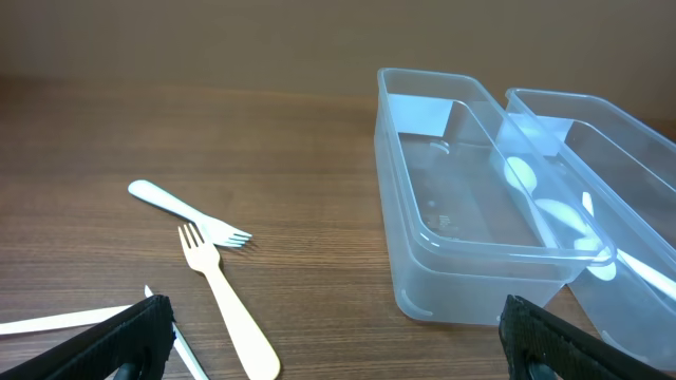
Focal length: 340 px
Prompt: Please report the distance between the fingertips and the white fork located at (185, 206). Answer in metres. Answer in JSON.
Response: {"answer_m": 0.294}

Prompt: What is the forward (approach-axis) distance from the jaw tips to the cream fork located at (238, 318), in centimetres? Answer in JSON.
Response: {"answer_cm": 11.8}

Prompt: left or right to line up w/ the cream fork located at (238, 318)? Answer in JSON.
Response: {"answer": "left"}

